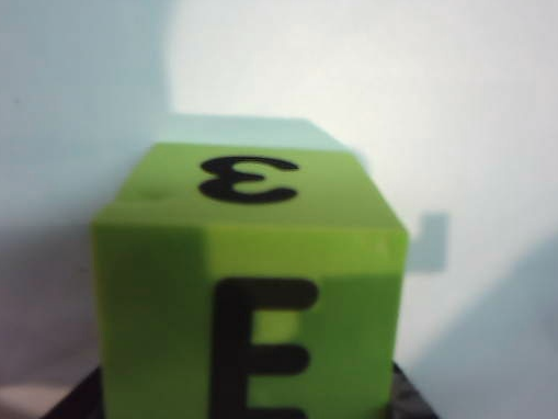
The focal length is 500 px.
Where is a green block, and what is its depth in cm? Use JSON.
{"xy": [250, 271], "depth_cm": 7.6}
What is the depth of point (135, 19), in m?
0.112
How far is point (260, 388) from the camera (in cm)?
8.2
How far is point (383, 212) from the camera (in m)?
0.085
